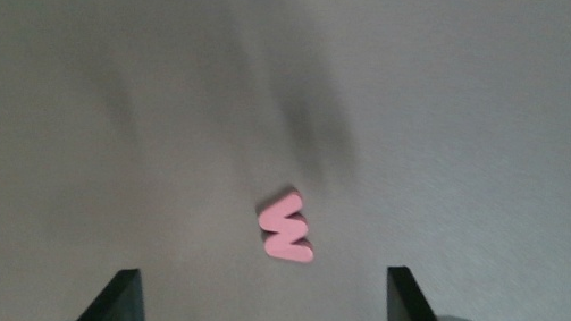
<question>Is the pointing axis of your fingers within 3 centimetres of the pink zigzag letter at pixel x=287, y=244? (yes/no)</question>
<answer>Yes.</answer>
